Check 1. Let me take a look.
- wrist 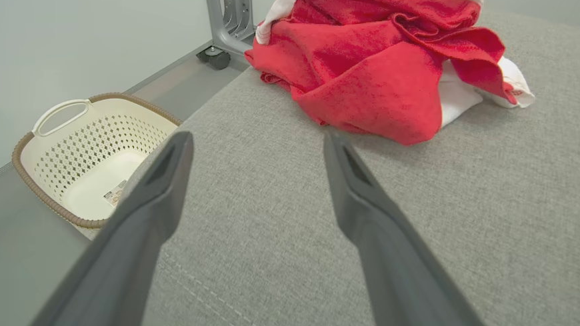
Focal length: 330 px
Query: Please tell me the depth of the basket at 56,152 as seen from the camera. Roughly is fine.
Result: 0.57 meters
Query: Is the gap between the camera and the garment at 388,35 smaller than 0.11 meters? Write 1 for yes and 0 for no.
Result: 0
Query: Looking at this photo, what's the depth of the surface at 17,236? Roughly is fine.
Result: 0.56 meters
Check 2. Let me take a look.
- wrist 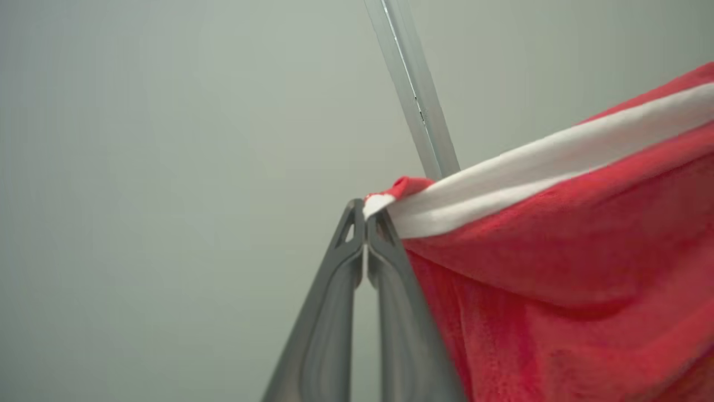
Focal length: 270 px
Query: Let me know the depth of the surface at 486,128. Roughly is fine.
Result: 0.53 meters
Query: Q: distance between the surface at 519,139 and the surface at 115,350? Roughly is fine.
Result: 0.90 meters
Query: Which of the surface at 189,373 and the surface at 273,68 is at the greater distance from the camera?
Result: the surface at 189,373
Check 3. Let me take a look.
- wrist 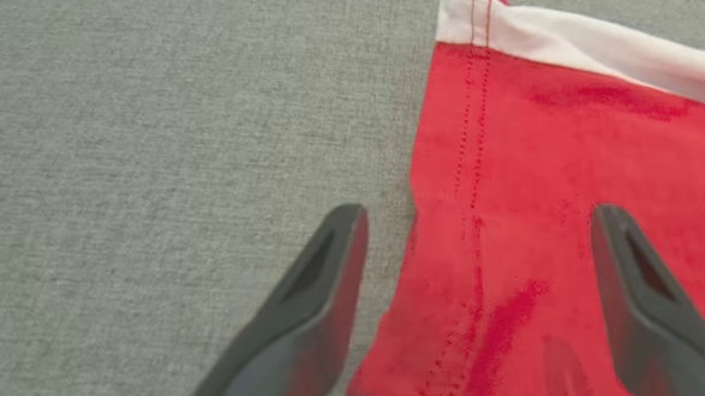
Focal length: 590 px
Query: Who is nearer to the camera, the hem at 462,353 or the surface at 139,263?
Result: the hem at 462,353
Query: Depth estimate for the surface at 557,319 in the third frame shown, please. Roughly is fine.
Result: 0.13 meters
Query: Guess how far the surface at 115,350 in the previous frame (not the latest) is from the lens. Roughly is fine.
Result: 0.50 meters
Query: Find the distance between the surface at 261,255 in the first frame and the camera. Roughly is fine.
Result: 0.20 meters
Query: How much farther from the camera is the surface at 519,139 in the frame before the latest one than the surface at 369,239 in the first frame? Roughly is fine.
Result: 0.46 meters
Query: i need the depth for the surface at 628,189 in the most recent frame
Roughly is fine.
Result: 0.15 meters
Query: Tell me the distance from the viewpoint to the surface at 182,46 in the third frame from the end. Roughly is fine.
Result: 0.82 meters
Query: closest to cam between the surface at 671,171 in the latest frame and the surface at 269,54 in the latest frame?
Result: the surface at 671,171 in the latest frame
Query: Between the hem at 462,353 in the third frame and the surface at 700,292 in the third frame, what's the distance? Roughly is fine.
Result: 0.06 meters
